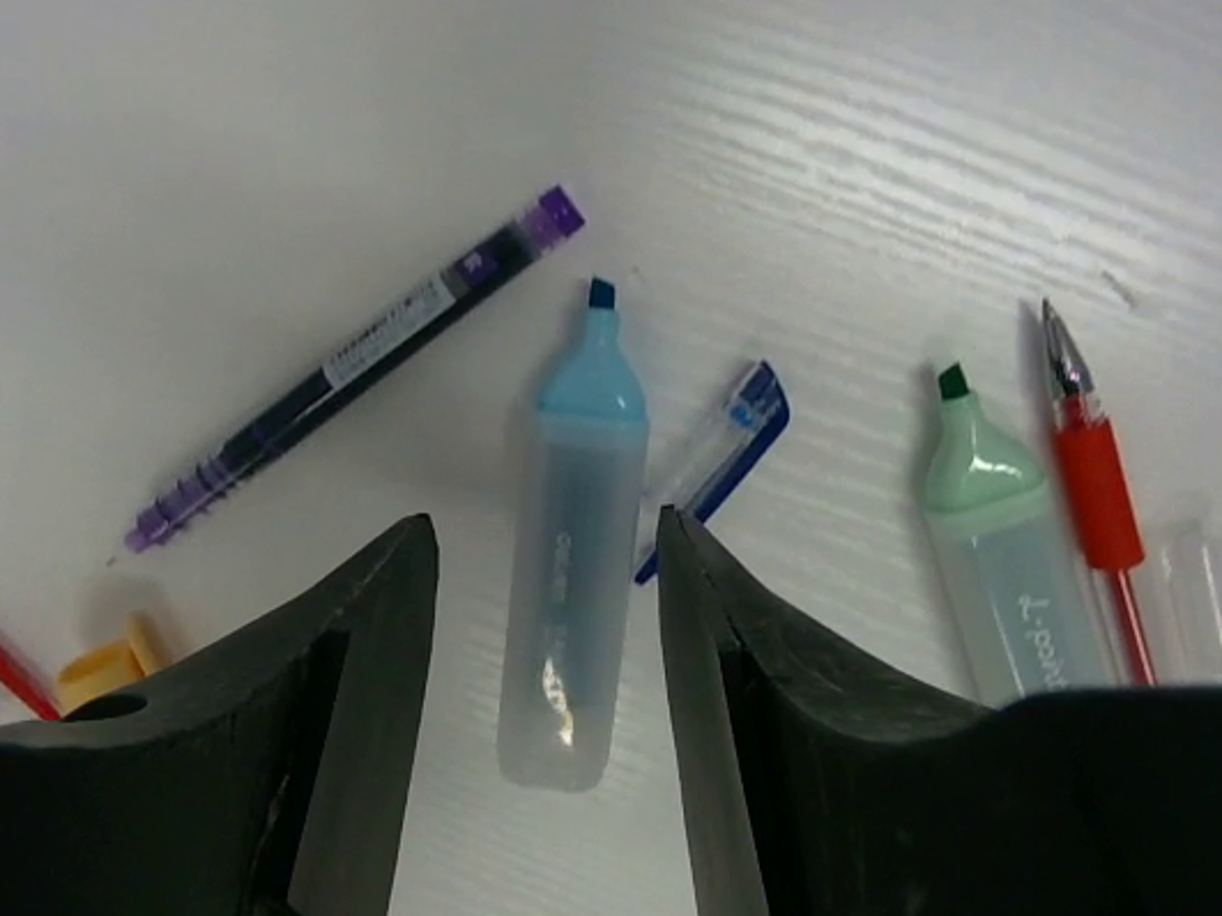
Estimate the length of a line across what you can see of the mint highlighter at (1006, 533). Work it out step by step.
Real span ≈ 2.3 cm
Edges: (938, 555), (1059, 516)
Span in pixels = sqrt((1059 - 938)^2 + (555 - 516)^2) = 127 px
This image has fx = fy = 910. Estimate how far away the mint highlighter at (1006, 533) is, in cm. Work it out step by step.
Depth = focal length * real span / span in pixels = 910 * 2.3 / 127 = 16.5 cm
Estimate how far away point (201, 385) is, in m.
0.18
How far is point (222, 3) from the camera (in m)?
0.17
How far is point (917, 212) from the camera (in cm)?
17.1
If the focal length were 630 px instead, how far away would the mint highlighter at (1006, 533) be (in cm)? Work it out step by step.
Depth = focal length * real span / span in pixels = 630 * 2.3 / 127 = 11.4 cm
